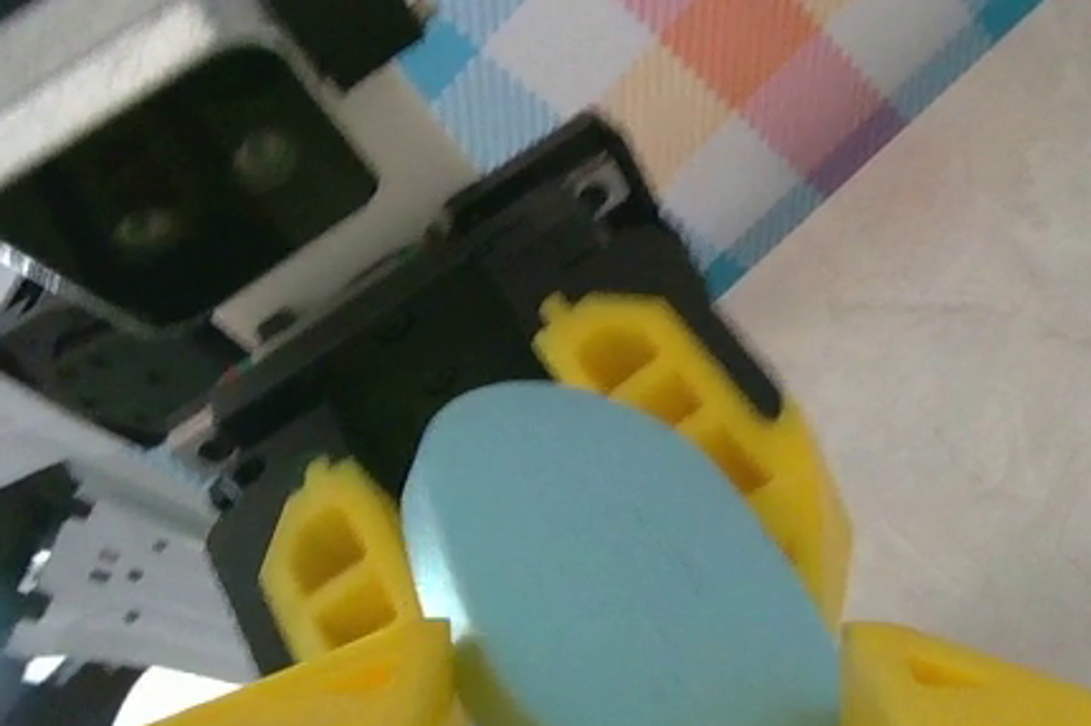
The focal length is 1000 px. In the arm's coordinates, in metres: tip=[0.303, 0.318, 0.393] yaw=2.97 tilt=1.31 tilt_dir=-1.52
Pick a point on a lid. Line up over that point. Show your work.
Lid: pixel (623, 578)
Where the gripper would land: (652, 676)
Error right in the picture ≈ -0.002 m
Error up in the picture ≈ 0.011 m
Picture right, in the arm's axes = (cos(yaw), sin(yaw)) = (cos(2.97), sin(2.97)) = (-0.985, 0.171)
Picture up, in the arm's axes = (-sin(yaw), cos(yaw)) = (-0.171, -0.985)
Move = error right * picture right + error up * picture up = -0.002 * (-0.985, 0.171) + 0.011 * (-0.171, -0.985) = (0.000, -0.011) m
New position = tip + move = (0.303, 0.318) + (0.000, -0.011) = (0.303, 0.307) m
Distance to move = sqrt(0.000^2 + (-0.011)^2) = 0.011 m
Lined up to begin with (within 0.02 m)? 0.011 < 0.02, so yes
